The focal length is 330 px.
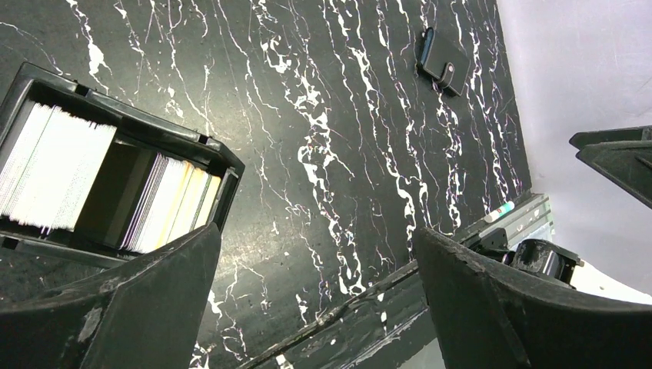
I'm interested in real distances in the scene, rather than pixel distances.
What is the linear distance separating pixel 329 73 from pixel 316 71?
0.065 ft

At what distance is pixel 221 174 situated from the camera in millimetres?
318

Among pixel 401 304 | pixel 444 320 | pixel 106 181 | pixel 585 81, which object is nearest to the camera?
pixel 444 320

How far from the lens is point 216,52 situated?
0.362 metres

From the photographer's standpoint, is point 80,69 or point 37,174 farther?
point 80,69

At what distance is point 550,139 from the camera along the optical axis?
68.5cm

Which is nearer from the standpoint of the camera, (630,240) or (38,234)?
(38,234)

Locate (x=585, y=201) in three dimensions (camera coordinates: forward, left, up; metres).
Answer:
(0.673, -0.544, -0.029)

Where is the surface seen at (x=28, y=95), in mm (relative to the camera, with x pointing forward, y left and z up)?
(224, 199, 63)

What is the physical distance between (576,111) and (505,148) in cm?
14.5

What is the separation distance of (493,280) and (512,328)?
1.2 centimetres

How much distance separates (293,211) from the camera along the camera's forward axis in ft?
1.334

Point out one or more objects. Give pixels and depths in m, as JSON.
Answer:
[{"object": "credit cards", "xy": [54, 177], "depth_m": 0.239}]

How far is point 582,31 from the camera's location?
59.4 centimetres

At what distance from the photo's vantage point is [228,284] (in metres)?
0.362

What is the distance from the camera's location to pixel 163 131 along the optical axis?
263 millimetres

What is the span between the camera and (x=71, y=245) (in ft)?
0.773

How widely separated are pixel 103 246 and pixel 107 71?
0.534 ft
